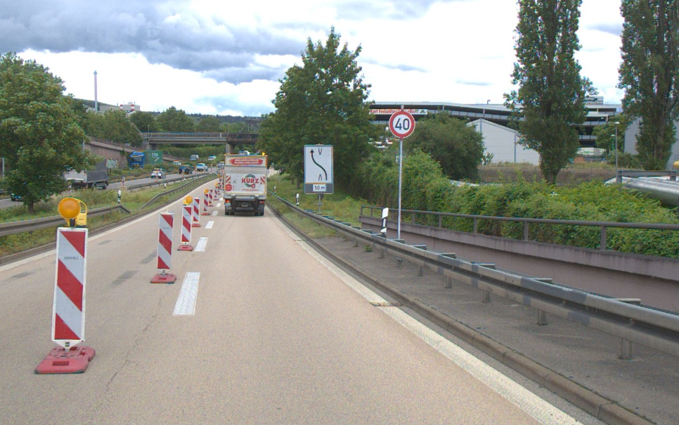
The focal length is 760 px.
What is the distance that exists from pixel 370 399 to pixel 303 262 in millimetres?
13507

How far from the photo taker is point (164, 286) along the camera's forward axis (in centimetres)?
1383

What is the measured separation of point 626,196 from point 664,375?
26.9 meters

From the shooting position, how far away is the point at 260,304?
38.5ft

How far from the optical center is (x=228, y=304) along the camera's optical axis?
11.6 m

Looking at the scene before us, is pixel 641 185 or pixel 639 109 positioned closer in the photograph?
pixel 641 185

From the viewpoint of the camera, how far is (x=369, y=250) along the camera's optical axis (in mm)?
20966

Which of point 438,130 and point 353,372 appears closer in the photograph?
point 353,372

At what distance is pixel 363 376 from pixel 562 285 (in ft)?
10.5

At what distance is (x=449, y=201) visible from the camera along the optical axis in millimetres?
32677

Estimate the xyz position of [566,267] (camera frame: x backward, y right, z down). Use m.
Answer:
(-10.79, 3.19, 0.73)

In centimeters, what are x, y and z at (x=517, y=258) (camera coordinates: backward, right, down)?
(-1261, 293, 72)

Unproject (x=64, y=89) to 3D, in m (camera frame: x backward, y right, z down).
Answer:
(-39.04, -14.43, -6.14)

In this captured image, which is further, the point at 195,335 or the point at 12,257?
the point at 12,257

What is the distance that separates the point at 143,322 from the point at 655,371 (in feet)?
20.0

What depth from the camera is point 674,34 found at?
204 feet

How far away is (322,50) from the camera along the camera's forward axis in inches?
2262

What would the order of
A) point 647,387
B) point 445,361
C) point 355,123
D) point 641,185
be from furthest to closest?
point 355,123, point 641,185, point 445,361, point 647,387

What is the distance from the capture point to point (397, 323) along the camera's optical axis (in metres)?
10.2

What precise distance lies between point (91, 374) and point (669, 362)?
5.24m

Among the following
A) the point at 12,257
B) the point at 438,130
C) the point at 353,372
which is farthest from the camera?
the point at 438,130

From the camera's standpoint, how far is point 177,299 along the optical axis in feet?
39.5

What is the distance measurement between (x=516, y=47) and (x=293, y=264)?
52.4 meters
